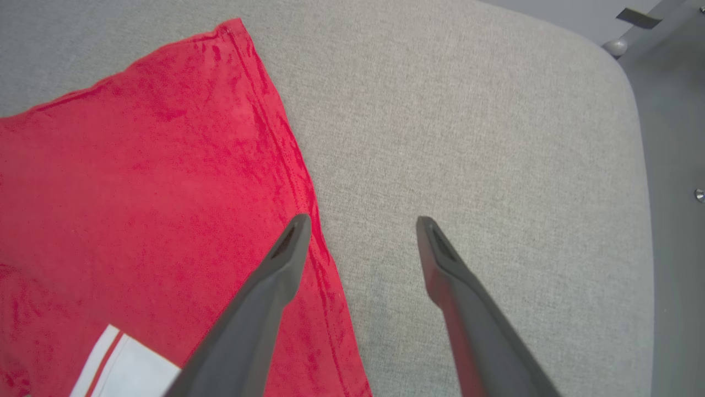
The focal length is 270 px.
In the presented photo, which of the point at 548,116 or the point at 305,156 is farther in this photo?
the point at 548,116

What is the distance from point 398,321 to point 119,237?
207 millimetres

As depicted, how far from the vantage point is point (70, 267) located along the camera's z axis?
0.602 ft

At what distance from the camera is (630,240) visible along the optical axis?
0.227m

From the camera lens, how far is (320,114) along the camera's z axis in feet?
0.728

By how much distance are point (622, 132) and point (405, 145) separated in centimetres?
23.2

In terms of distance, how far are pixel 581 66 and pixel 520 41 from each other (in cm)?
7.2

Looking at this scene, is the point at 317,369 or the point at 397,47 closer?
the point at 317,369

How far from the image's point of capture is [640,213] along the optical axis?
238 millimetres

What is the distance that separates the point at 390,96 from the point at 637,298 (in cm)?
26.6

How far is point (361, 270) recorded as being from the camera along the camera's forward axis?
19.3 centimetres

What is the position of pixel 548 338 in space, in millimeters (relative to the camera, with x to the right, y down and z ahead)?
(146, 104, 194)

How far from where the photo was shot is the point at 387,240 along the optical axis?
199 mm

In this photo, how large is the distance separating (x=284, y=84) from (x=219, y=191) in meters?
0.104

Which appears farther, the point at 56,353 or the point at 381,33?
the point at 381,33

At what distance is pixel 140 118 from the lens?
0.207 metres

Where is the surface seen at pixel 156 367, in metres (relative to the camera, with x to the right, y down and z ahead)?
(-0.129, 0.113, 0.173)

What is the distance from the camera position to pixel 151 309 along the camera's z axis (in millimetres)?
180

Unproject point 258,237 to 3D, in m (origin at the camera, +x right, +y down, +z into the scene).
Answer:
(-0.066, 0.029, 0.193)

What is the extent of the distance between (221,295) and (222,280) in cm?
1.0

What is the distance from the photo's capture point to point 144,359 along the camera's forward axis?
17.4 centimetres
